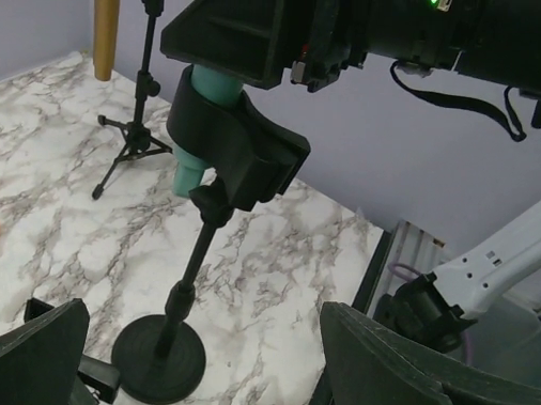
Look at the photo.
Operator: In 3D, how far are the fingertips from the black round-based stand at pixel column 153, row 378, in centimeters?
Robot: 33.6 cm from the fingertips.
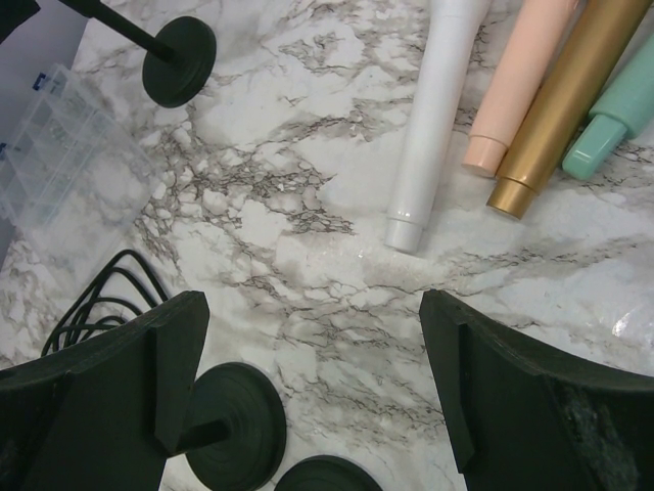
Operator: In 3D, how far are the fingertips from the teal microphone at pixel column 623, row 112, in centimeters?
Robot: 22.4 cm from the fingertips.
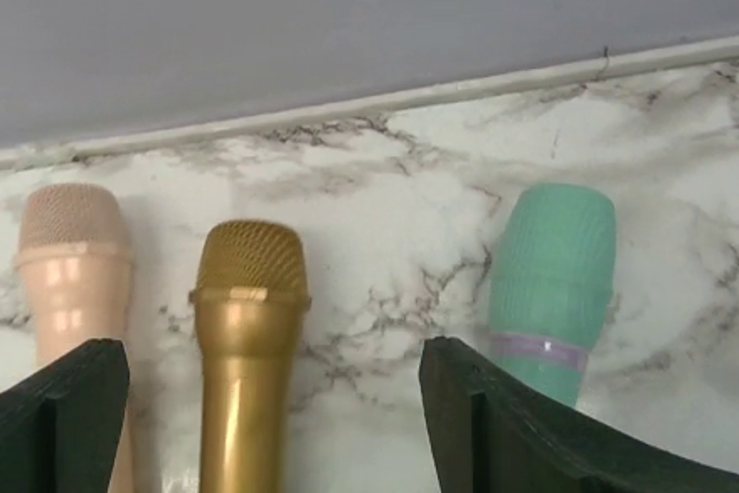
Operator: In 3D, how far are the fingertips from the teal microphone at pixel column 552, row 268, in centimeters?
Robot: 14.2 cm from the fingertips.
